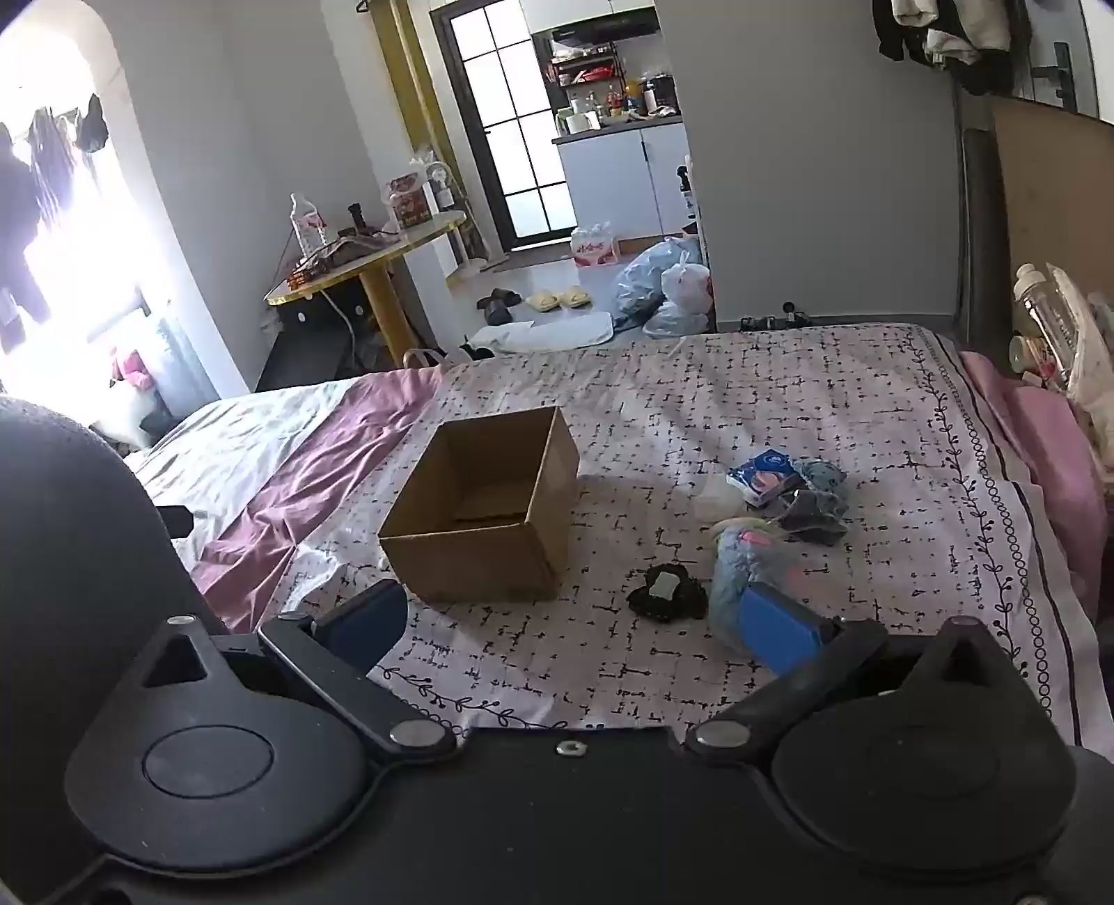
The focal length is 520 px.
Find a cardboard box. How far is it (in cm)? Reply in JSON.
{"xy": [450, 504], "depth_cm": 61.0}
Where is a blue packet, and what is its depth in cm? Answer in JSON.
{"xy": [764, 475], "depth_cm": 52.1}
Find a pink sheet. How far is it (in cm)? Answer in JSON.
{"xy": [237, 573], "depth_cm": 62.4}
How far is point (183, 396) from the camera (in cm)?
202.5
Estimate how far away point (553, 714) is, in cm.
39.1
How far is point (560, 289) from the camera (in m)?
2.555
